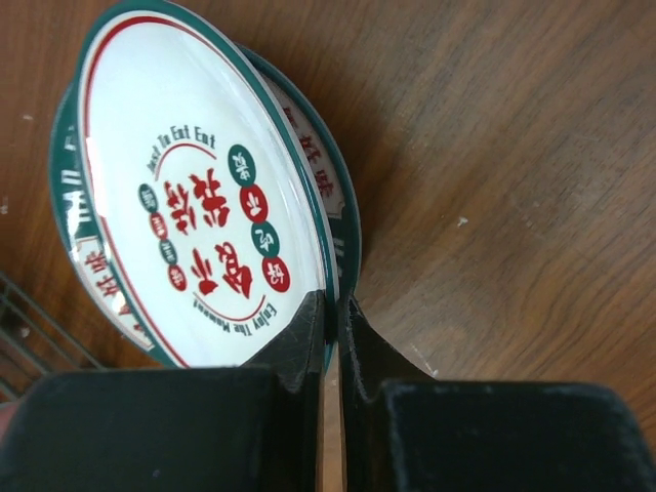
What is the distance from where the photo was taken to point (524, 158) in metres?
0.177

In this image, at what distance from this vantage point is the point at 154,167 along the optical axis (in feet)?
0.709

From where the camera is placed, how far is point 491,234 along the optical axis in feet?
0.628

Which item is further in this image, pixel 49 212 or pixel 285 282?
pixel 49 212

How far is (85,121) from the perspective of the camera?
0.228 m

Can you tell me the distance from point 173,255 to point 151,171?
49 millimetres

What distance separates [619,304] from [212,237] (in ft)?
0.652

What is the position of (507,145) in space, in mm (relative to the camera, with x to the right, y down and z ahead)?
(76, -47, 177)

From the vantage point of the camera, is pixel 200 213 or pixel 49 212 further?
pixel 49 212

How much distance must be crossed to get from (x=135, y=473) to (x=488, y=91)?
0.185 meters

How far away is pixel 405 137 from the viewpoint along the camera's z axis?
0.626ft

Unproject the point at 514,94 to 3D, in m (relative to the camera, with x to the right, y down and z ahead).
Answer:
(0.076, -0.067, 0.170)

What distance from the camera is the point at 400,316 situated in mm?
221

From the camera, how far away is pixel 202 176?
7.76 inches

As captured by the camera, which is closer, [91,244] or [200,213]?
[200,213]

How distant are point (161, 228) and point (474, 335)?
0.601 ft

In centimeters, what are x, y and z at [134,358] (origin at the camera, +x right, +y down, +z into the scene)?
(-15.6, 8.2, 31.1)

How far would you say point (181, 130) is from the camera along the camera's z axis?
0.190 meters

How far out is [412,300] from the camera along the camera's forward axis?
21.6 centimetres

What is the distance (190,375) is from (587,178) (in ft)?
0.608

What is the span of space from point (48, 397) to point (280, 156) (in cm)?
10.8

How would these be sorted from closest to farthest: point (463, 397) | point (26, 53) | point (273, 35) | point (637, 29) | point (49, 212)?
point (463, 397) → point (637, 29) → point (273, 35) → point (26, 53) → point (49, 212)

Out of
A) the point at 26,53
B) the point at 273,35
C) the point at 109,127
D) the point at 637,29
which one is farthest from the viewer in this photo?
the point at 26,53
